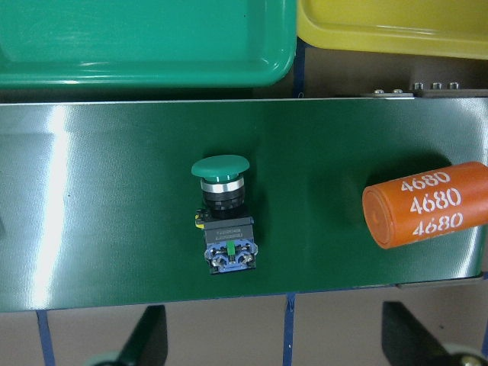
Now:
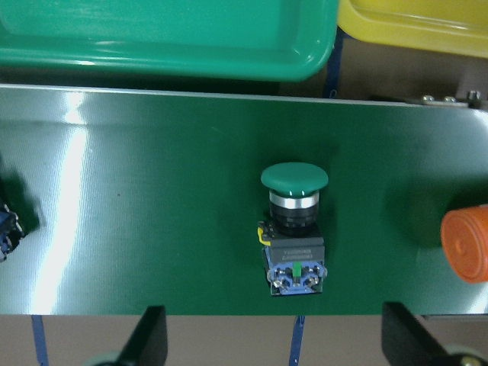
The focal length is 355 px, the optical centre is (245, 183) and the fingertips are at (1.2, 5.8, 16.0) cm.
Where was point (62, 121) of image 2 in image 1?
[48, 131]
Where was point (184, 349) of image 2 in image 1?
[179, 340]
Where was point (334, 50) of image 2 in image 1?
[297, 57]
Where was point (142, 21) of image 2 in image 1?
[124, 44]
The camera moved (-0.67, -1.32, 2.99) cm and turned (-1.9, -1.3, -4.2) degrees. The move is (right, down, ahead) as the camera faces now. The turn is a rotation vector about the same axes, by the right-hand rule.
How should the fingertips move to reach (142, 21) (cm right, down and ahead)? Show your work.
Match in image 1: (124, 44)
Lens distortion: small
With the camera's turn undone = (124, 44) rotated by (1.9, 1.3, 4.2) degrees = (142, 23)
Parallax in y = 23 − 21 = 2 px, too small to triangulate
Depth ≈ 24.9 cm
Right of the camera = (x − centre x) × depth ÷ focal length = (142 − 245) × 24.9 ÷ 355 = -7.2 cm
Down from the camera = (y − centre y) × depth ÷ focal length = (21 − 183) × 24.9 ÷ 355 = -11.4 cm
From the fingertips = (right, down, depth) − fingertips = (-7.2, -11.4, 24.9) − (1.2, 5.8, 16.0) = (-8.4, -17.2, 8.9) cm
Between the fingers? no
